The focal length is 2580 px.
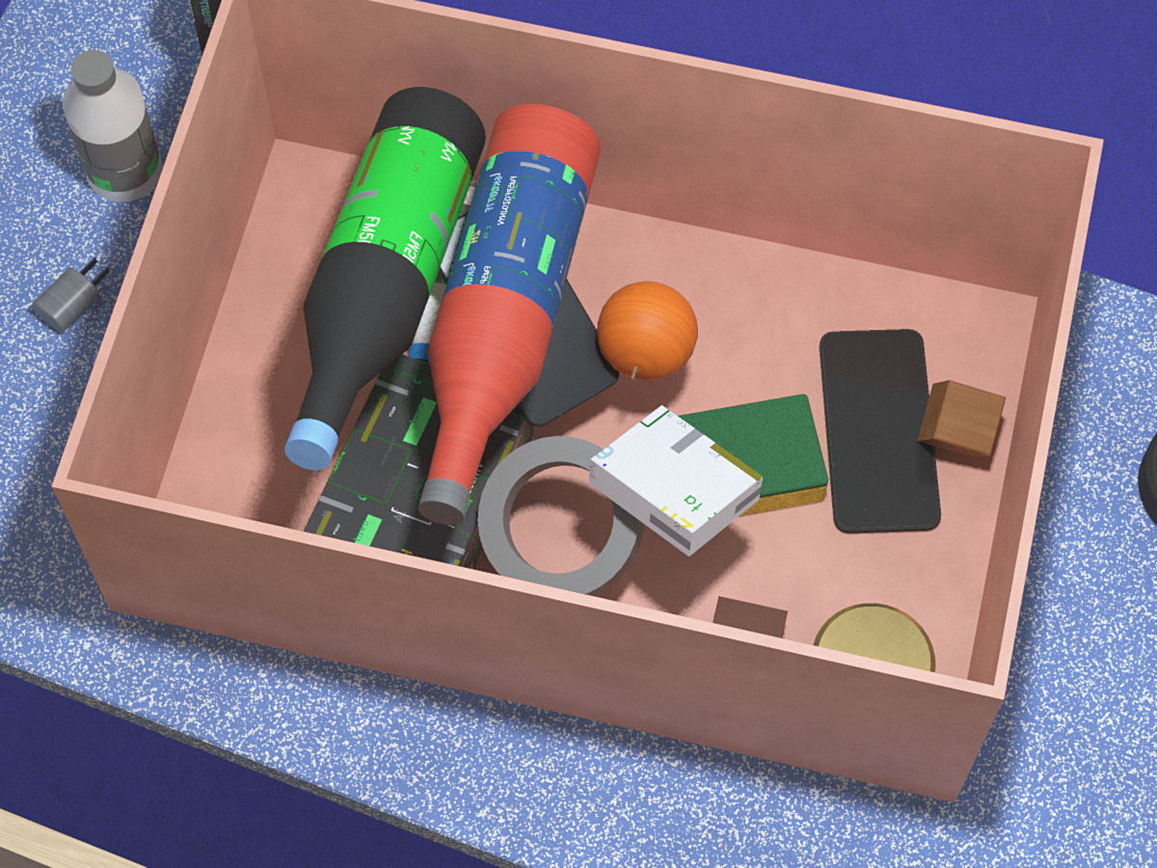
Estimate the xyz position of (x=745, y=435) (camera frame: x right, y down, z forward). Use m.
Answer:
(0.118, 0.001, 1.822)

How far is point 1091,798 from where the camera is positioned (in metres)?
1.752

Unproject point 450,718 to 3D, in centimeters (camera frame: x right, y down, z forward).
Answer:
(-8.8, 19.5, 177.5)

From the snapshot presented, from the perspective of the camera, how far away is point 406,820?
5.731 feet

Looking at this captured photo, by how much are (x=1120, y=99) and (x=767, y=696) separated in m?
1.239

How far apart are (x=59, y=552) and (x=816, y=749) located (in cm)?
55.1

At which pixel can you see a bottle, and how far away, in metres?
(111, 128), 1.851 metres

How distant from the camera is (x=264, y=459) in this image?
185.1 centimetres

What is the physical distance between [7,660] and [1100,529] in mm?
774

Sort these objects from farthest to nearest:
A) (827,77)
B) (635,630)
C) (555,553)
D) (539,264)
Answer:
1. (827,77)
2. (555,553)
3. (539,264)
4. (635,630)

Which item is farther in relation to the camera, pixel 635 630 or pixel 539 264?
pixel 539 264

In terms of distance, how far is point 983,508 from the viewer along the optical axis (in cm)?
183.6

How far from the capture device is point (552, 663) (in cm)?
168.5

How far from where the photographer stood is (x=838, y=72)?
2.695m

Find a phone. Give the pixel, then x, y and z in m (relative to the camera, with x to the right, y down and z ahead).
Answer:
(878,431), at (0.216, -0.002, 1.852)

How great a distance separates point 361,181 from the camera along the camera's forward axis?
1735 millimetres

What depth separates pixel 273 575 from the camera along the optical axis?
5.443 feet

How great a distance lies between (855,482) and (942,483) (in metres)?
0.064

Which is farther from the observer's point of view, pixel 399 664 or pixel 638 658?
pixel 399 664
